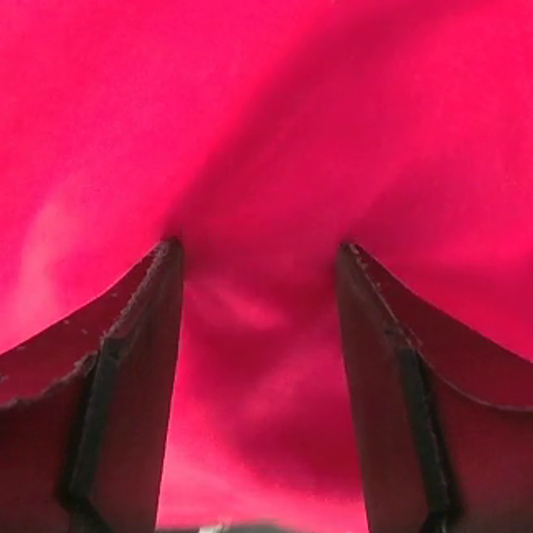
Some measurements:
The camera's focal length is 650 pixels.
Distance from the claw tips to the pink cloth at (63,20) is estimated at 67mm.
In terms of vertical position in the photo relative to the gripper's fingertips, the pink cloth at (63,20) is further up.
